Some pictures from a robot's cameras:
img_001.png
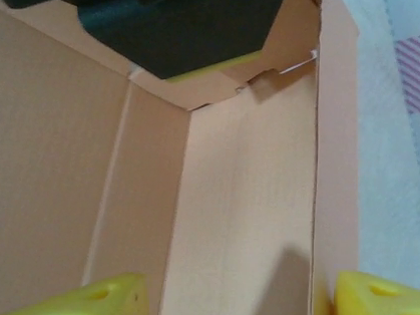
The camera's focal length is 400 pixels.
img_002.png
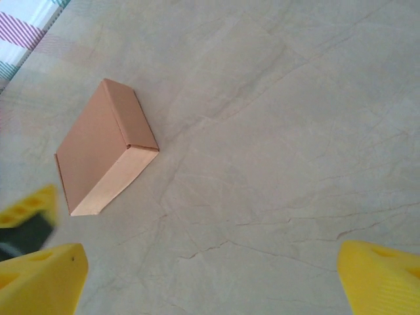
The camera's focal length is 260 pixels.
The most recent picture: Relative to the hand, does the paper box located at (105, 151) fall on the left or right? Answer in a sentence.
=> To grasp the paper box located at (105, 151), the jaws have to slide left.
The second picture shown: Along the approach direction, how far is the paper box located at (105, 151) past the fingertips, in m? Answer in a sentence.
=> In the gripper's forward direction, the gap from the tips to the paper box located at (105, 151) measures 0.193m.
